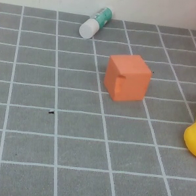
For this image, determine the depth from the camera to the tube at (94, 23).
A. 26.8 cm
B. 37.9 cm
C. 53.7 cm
C.

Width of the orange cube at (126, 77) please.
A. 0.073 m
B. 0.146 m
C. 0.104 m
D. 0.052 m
D.

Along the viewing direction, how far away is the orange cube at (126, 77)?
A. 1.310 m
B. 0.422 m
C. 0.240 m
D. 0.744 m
B.

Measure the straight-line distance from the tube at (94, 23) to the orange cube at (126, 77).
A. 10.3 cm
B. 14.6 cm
B.

